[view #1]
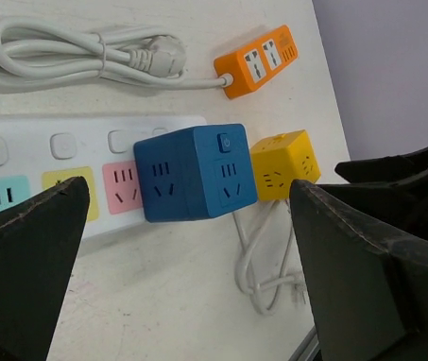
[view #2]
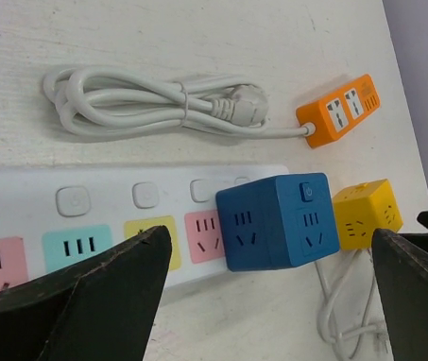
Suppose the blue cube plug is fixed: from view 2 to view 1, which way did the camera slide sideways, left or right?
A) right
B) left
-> A) right
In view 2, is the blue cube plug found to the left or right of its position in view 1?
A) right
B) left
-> A) right
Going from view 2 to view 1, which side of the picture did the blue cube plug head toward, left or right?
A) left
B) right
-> A) left
